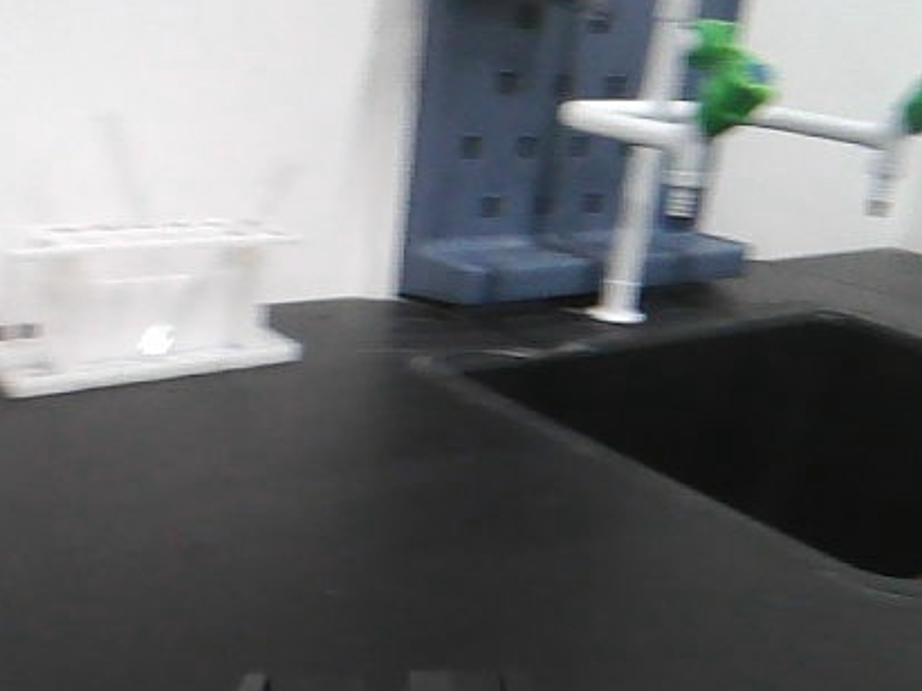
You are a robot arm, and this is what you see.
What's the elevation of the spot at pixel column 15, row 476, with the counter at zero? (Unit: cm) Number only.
0.0
